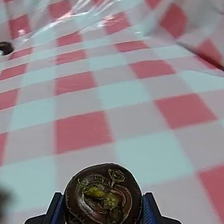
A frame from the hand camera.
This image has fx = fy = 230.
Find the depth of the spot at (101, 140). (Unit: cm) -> Roughly 21.5 cm.
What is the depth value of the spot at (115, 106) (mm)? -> Roughly 258 mm.
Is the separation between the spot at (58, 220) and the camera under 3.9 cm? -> No.
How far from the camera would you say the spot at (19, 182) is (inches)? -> Roughly 7.2 in.
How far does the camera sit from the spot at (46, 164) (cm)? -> Roughly 19.8 cm.
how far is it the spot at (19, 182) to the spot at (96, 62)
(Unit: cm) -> Roughly 24.2 cm.
